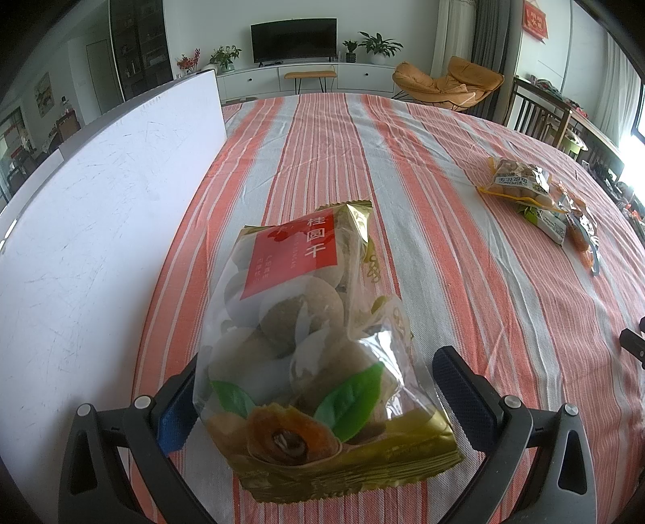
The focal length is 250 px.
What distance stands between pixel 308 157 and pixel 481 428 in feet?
0.789

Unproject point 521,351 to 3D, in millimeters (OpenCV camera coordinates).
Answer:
(113, 43, 106)

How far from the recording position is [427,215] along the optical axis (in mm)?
171

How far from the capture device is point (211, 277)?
0.136 meters

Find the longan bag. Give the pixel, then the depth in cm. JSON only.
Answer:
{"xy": [311, 331], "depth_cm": 6.2}

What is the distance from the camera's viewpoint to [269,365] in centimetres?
6.0

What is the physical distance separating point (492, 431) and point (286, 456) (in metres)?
0.062

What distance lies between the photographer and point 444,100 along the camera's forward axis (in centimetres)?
119.4

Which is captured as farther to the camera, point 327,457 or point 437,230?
point 437,230

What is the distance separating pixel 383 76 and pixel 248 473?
2.785 metres

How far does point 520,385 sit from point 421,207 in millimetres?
142

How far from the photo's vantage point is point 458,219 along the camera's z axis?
0.557 ft

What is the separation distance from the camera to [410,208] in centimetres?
17.4

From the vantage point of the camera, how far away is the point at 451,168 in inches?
8.66

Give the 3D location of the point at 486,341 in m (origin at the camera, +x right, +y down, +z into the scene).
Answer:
(0.088, 0.035, 0.112)

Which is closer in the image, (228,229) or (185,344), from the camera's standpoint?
(185,344)

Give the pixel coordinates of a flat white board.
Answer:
(101, 210)

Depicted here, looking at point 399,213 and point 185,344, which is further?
point 399,213

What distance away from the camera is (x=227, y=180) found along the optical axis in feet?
0.652
